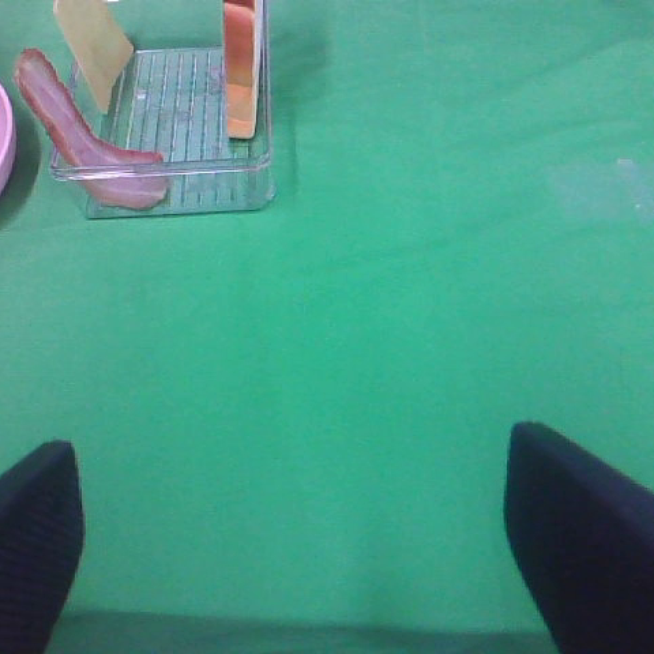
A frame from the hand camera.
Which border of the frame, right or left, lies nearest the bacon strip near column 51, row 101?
left

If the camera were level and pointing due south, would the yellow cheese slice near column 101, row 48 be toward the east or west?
east

